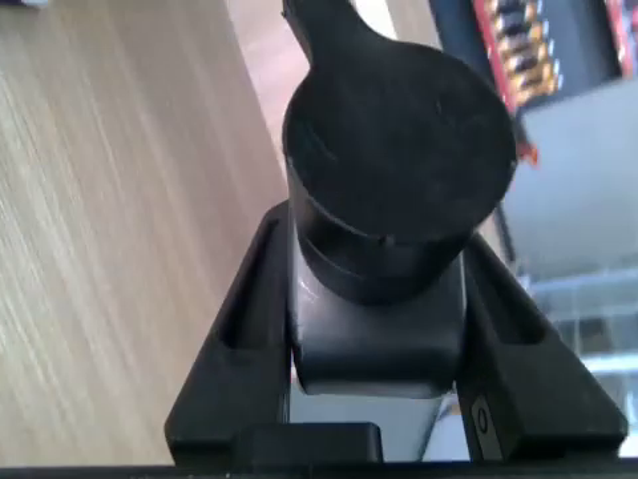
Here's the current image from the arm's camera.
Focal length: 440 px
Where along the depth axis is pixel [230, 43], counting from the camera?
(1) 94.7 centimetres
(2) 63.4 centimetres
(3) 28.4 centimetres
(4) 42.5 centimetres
(2) 63.4 centimetres
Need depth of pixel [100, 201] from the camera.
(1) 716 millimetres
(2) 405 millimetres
(2) 405 millimetres
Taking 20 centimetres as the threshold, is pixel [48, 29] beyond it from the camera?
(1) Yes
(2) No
(1) Yes
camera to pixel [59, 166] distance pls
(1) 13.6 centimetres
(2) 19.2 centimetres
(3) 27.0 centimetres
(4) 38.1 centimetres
(4) 38.1 centimetres
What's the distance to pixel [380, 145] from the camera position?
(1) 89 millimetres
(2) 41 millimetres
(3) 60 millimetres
(3) 60 millimetres
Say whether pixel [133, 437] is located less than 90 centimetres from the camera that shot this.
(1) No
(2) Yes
(2) Yes
